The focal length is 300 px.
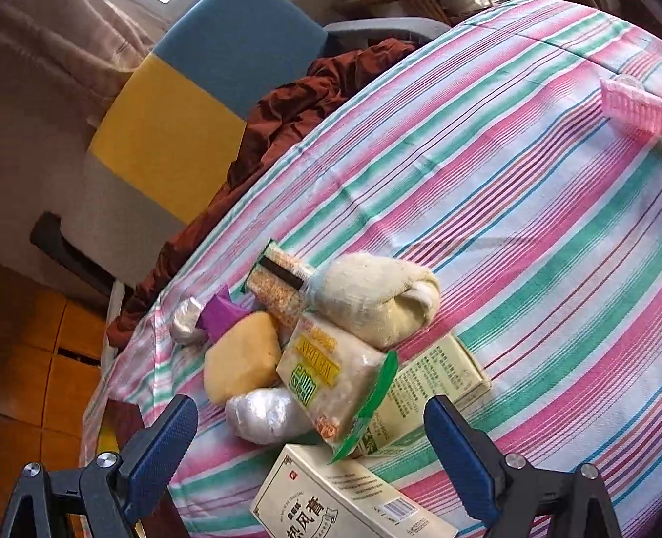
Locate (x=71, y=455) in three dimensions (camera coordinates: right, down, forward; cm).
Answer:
(-101.1, 68.5, 65.8)

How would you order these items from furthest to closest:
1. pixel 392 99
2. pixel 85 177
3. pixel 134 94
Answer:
pixel 85 177, pixel 134 94, pixel 392 99

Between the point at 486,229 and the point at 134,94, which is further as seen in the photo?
the point at 134,94

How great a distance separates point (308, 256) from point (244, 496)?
0.725ft

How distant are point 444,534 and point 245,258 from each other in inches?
12.61

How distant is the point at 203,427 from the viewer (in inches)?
9.88

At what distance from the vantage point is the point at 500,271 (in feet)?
0.536

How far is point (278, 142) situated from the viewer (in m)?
0.475

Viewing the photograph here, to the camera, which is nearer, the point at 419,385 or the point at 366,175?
the point at 419,385

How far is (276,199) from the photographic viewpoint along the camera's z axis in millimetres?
353

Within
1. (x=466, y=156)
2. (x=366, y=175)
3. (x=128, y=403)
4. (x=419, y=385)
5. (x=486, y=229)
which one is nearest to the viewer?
(x=419, y=385)

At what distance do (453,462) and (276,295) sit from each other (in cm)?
19.5

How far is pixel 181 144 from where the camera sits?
30.28 inches

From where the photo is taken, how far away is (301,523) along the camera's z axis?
0.346ft

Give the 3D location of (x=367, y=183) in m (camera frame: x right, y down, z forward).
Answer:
(0.034, -0.080, 0.272)

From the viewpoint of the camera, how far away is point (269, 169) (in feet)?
1.358

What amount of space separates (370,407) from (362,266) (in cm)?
8.4

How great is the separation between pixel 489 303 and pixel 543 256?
0.152 feet

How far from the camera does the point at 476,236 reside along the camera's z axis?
7.22 inches

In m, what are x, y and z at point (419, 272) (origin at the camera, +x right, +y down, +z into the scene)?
(0.049, 0.001, 0.161)

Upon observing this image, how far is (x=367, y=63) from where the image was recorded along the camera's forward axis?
457 millimetres

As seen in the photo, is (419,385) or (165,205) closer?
(419,385)

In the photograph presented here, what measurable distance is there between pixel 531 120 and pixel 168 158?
35.70 inches
